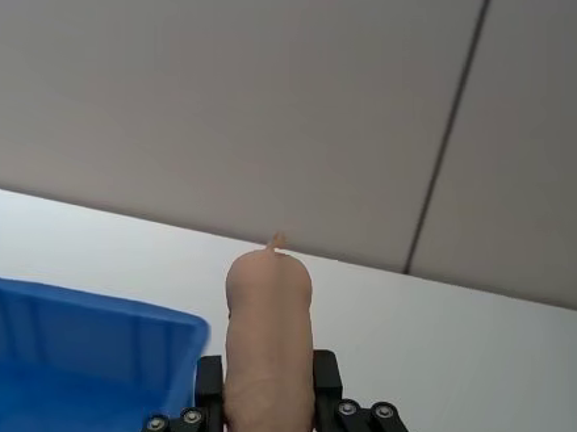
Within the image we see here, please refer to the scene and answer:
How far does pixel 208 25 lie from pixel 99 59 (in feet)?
0.39

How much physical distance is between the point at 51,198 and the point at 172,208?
14.9 centimetres

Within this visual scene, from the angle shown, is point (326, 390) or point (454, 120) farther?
point (454, 120)

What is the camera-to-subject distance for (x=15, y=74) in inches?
20.74

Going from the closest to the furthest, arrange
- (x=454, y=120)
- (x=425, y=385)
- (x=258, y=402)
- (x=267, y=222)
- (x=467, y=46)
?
(x=258, y=402)
(x=425, y=385)
(x=467, y=46)
(x=454, y=120)
(x=267, y=222)

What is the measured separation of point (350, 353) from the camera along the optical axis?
43.3 centimetres

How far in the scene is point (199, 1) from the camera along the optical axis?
1.526ft

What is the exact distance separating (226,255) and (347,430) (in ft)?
1.30

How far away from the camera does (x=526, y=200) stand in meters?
0.50

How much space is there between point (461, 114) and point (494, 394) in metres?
0.24

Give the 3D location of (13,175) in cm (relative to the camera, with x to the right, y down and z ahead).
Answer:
(-32.1, -4.8, 58.4)

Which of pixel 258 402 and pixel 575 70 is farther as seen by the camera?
pixel 575 70

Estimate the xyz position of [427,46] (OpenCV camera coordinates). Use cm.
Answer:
(11.6, -14.2, 45.1)

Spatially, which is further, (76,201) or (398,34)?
(76,201)

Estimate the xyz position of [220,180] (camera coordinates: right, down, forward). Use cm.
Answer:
(-7.2, -3.7, 54.4)

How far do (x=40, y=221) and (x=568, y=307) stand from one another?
557 millimetres

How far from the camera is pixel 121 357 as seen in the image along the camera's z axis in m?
0.35

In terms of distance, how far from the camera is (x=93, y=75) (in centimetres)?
51.3

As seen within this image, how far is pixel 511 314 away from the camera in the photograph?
512 millimetres

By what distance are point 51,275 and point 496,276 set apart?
438 millimetres

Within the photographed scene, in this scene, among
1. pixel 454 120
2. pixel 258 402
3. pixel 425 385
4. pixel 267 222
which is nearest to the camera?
pixel 258 402

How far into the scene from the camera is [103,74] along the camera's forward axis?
1.676 feet

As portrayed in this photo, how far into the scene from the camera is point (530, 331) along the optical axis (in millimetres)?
494
